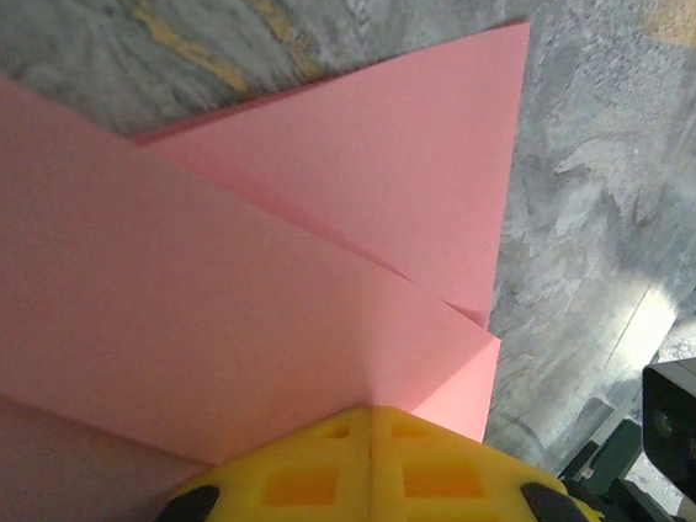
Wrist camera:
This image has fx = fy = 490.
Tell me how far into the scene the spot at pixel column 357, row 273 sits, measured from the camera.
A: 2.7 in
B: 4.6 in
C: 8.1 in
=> A
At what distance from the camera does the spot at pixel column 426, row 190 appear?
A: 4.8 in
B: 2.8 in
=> B
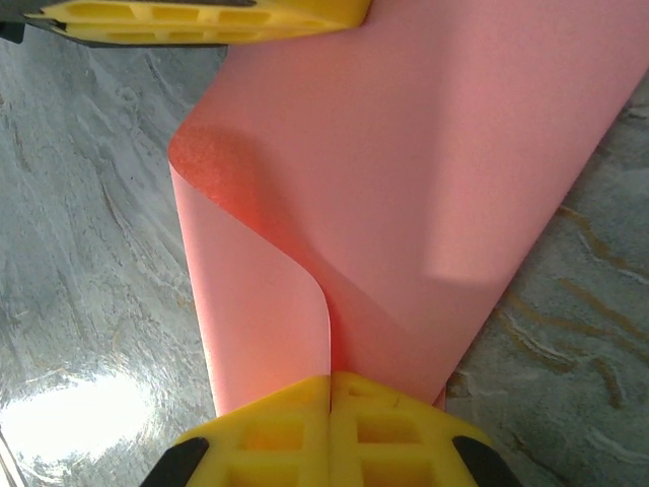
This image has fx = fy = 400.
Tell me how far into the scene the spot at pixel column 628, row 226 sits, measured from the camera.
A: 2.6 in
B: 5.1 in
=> A
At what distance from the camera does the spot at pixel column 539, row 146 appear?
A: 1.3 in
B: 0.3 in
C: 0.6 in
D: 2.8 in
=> D
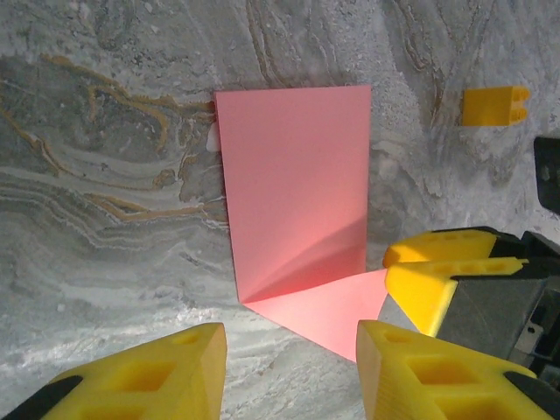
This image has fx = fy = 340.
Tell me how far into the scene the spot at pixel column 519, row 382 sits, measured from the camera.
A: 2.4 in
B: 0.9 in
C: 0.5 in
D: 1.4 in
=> A
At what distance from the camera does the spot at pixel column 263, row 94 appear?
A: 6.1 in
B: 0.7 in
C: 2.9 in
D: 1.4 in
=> A
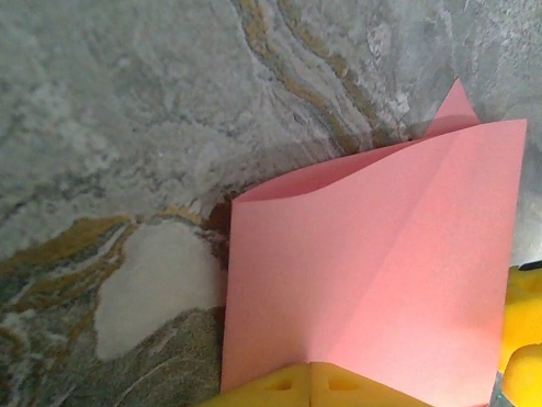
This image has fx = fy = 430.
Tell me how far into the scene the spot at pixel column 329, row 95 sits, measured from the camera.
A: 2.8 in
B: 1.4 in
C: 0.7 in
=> A
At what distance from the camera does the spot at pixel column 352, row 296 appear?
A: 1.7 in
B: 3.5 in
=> B
